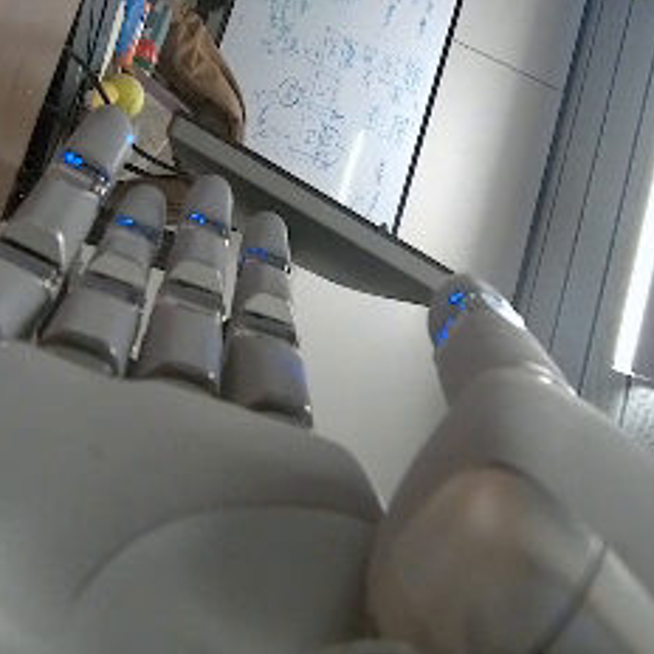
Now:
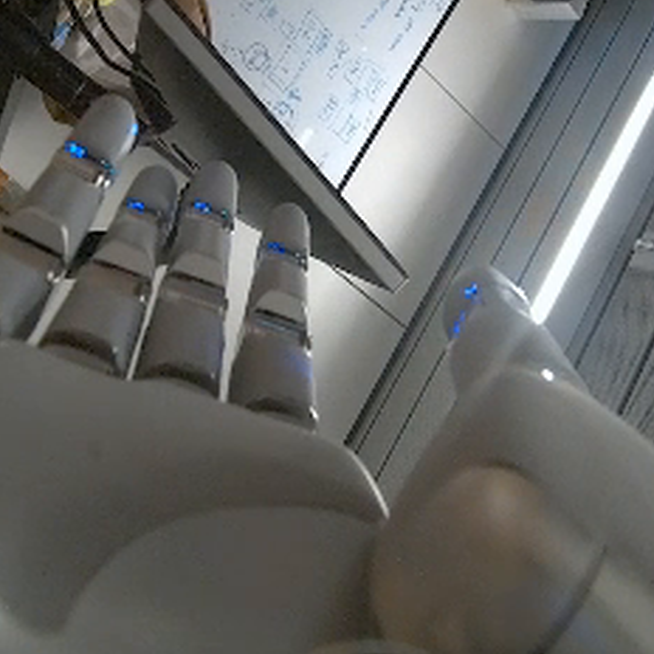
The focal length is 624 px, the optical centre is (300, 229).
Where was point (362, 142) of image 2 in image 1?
[415, 136]
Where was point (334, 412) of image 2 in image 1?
hidden
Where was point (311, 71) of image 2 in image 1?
[346, 86]
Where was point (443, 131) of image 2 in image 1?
[495, 96]
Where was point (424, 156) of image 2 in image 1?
[481, 127]
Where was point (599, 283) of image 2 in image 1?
out of view
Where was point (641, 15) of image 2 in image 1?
out of view
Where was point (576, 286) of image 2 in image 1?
out of view
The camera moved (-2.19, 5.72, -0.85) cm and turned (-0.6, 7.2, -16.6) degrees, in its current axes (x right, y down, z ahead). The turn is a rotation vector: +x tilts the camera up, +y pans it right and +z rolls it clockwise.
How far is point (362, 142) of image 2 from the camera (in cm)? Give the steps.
Same point in image 1: (415, 136)
Lens distortion: small, but non-square pixels can throw off triangulation
Estimated depth ≈ 234.7 cm
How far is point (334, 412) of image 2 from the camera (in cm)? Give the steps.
Same point in image 1: hidden, so can't triangulate
Estimated depth ≈ 258.8 cm
